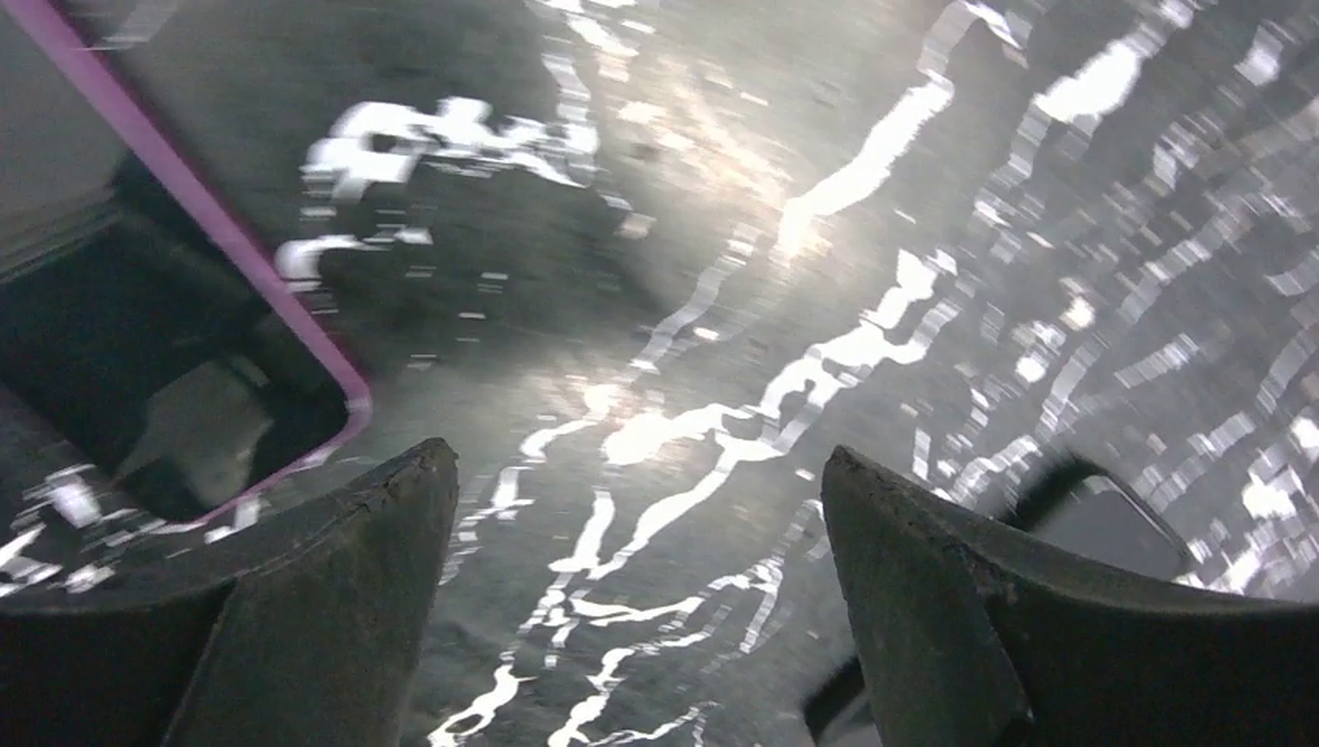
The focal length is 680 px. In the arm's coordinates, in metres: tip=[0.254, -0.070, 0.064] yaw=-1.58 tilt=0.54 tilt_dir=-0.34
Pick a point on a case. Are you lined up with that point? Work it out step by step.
Case: at (202, 215)
Spot straight below the gripper: (605, 381)
Offset right in the picture: about -0.094 m
Offset up in the picture: about 0.049 m
Picture right, in the arm's axes = (cos(yaw), sin(yaw)) = (cos(-1.58), sin(-1.58)) = (-0.009, -1.000)
Picture up, in the arm's axes = (-sin(yaw), cos(yaw)) = (1.000, -0.009)
Move = offset right * picture right + offset up * picture up = -0.094 * (-0.009, -1.000) + 0.049 * (1.000, -0.009) = (0.050, 0.094) m
Goal = tip + move = (0.254, -0.070) + (0.050, 0.094) = (0.304, 0.024) m
Length of the move = sqrt(0.050^2 + 0.094^2) = 0.106 m
Lined up (within 0.02 m)? 0.106 >= 0.02, so no
